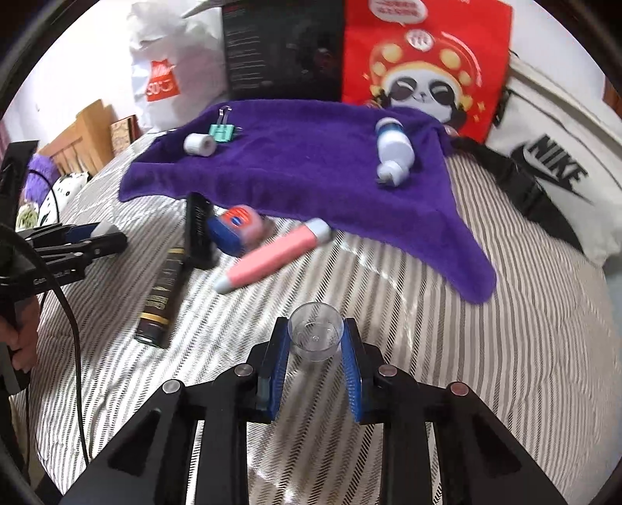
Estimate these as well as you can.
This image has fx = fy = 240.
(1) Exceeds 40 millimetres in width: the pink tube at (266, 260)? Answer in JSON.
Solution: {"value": false}
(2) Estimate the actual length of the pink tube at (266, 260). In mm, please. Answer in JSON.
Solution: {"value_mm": 87}
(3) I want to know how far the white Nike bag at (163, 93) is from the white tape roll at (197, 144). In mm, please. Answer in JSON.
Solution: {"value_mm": 205}
